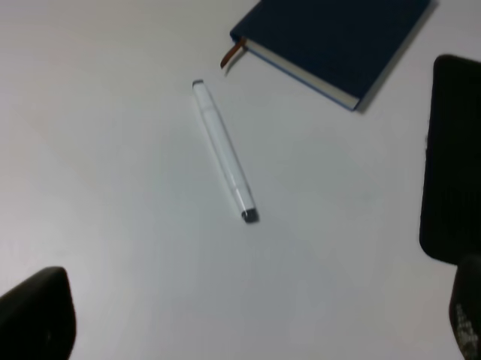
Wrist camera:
what in-plane offset gets the end effector aligned with the notebook located at [334, 45] in the wrist cam view
Roughly is fine.

9 centimetres right; 2 centimetres up

Is the pen located at [236, 180] positioned less than 70 centimetres from the arm's fingertips? Reply YES or NO.

YES

Robot, how far forward along the approach axis is the notebook located at [334, 45] from your fingertips? Roughly is fine.

40 centimetres

